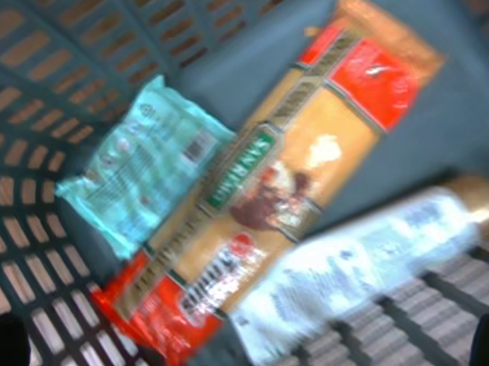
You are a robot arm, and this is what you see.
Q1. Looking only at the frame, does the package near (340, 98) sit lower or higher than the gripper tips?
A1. higher

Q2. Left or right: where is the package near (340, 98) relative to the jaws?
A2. right

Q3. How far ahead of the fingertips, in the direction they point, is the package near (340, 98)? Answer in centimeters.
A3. 24

